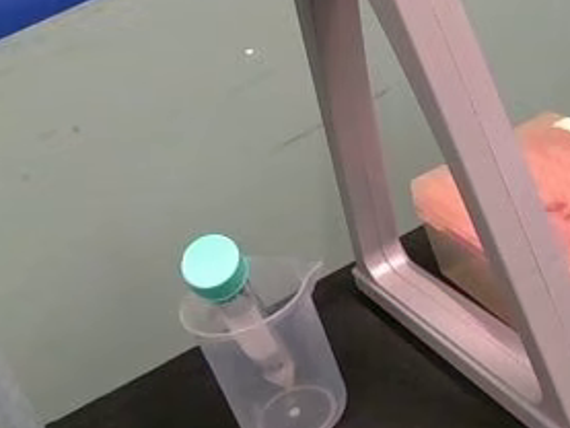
- Between the spot at <556, 424> and the spot at <66, 149>, what's closest to the camera?
- The spot at <556, 424> is closer to the camera.
- Would you say the spot at <165, 9> or the spot at <494, 307> is farther from the camera?
- The spot at <165, 9>.
- how far is the spot at <542, 367> from the spot at <494, 307> in real life
Answer in centimeters.
- Estimated: 9.7 cm.
- Say the depth of the spot at <542, 367>. Answer in centimeters.
- 27.2 cm or so.
